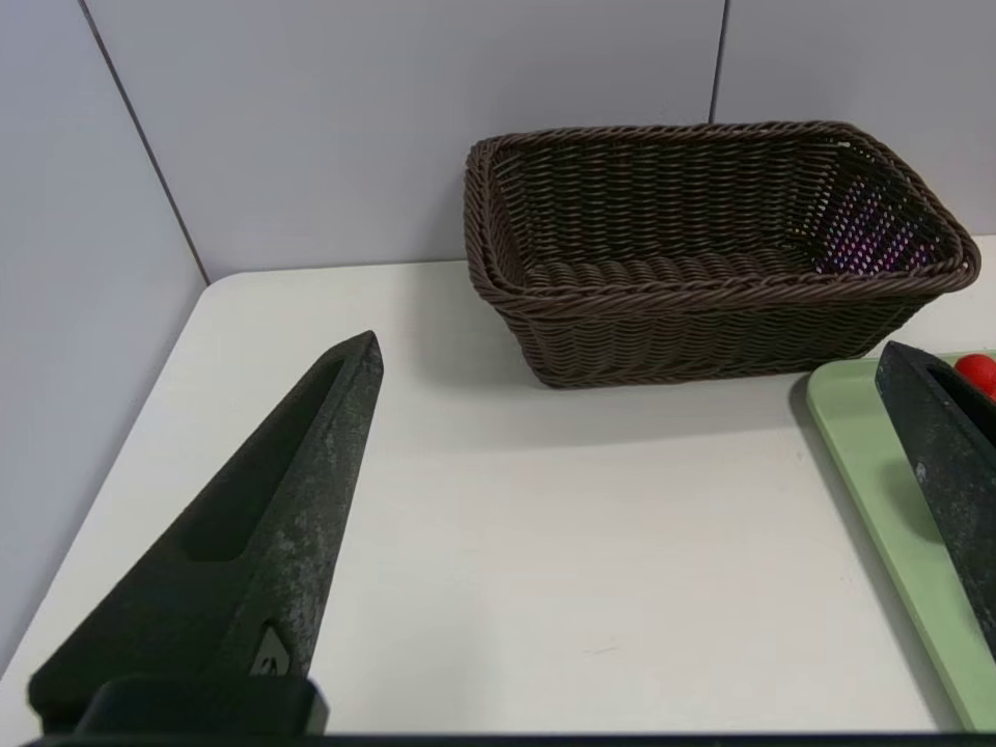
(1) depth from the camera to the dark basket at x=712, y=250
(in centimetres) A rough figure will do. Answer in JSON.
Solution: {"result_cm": 54}
